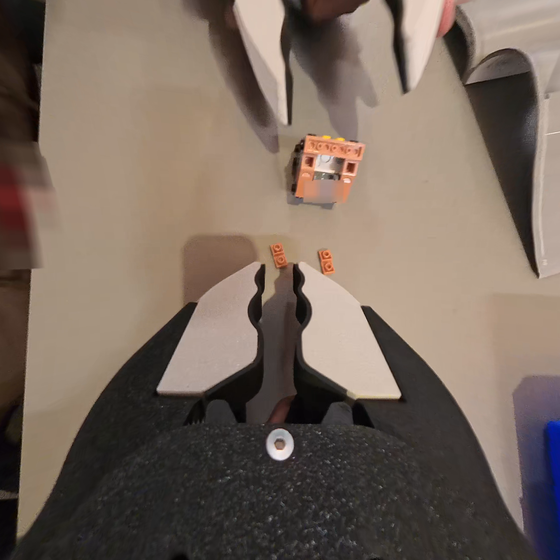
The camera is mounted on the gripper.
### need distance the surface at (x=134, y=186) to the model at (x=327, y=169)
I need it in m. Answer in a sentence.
A straight line from the surface at (x=134, y=186) to the model at (x=327, y=169) would be 0.128 m long.

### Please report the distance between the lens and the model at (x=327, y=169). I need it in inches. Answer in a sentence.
From the viewpoint of this photo, the model at (x=327, y=169) is 5.4 in away.

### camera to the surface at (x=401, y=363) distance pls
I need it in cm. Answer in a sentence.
Seen from the camera, the surface at (x=401, y=363) lies at a depth of 7.2 cm.

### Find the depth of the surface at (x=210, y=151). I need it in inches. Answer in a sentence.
In this image, the depth of the surface at (x=210, y=151) is roughly 6.6 in.

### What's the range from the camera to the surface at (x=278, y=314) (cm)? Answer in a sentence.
The distance from the camera to the surface at (x=278, y=314) is 15.7 cm.

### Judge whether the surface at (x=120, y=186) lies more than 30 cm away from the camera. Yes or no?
No.

